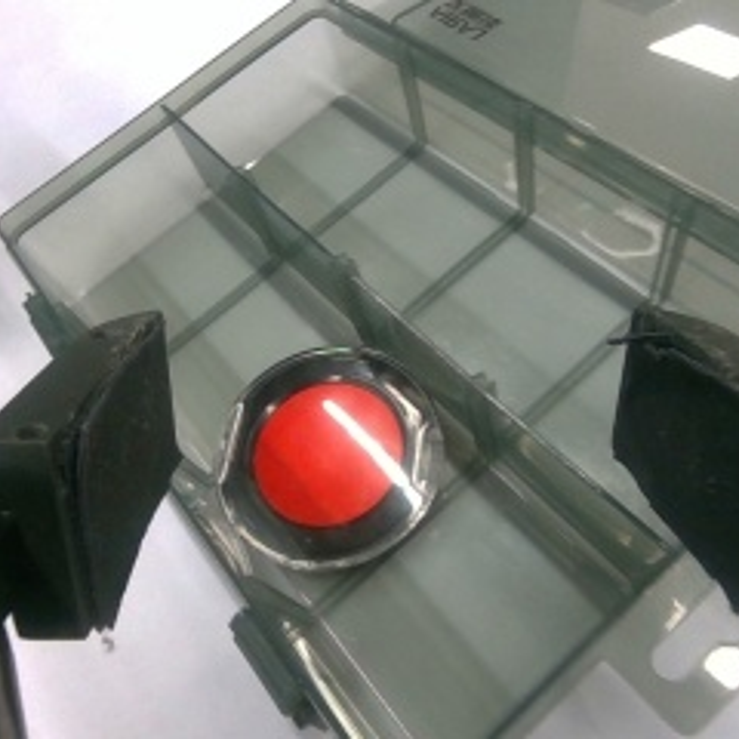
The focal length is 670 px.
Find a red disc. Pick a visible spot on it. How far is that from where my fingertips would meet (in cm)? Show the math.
Where the fingertips would meet: at (399, 408), depth ≈ 11.2 cm
Red disc: at (334, 454), depth ≈ 17.4 cm
Ahead = object depth - fingertip depth = 17.4 - 11.2 = 6.2 cm
Right of the fingertips ≈ -1.2 cm
Down from the fingertips ≈ 1.6 cm
Distance = √(ahead² + right² + down²) = √(6.2² + (-1.2)² + 1.6²) = 6.5 cm
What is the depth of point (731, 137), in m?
0.20
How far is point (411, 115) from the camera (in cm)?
22.1
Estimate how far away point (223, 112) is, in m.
0.23
